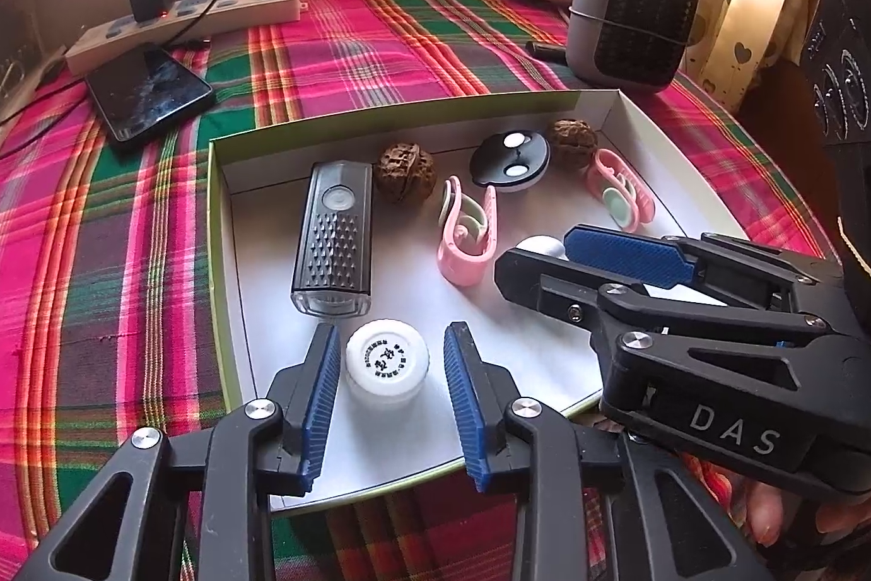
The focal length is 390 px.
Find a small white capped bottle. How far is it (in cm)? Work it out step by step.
Location: (387, 364)
Edges: (346, 371), (429, 354)
Apparent size = √((429 − 346)² + (371 − 354)²) = 85 px
Actual size ≈ 2.6 cm
Depth = focal length × actual size / apparent size = 390 × 2.6 / 85 = 11.9 cm
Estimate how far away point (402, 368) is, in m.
0.12
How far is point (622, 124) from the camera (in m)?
0.21
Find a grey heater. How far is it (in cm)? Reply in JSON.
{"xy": [631, 9], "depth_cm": 22.1}
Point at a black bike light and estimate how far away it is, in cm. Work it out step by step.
Location: (334, 236)
Edges: (300, 238), (371, 239)
Apparent size = √((371 − 300)² + (239 − 238)²) = 71 px
Actual size ≈ 2.6 cm
Depth = focal length × actual size / apparent size = 390 × 2.6 / 71 = 14.3 cm
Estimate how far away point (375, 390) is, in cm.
11.1
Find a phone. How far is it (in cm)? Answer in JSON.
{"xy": [151, 94], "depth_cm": 22.7}
